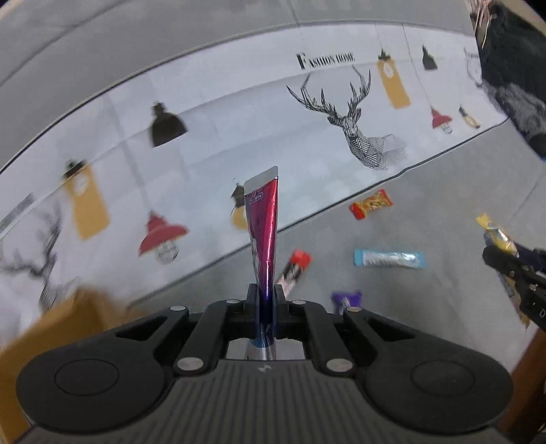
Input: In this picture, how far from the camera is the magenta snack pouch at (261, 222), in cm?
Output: I'd say 15.0 cm.
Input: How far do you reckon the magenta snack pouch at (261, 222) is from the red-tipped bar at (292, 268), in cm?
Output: Somewhere around 18.5 cm.
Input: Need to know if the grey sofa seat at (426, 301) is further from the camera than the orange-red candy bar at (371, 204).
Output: No.
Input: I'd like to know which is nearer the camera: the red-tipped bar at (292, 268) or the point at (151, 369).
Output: The point at (151, 369) is in front.
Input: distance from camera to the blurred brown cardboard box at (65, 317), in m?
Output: 0.189 m or so.
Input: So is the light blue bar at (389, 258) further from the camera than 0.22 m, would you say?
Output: Yes.
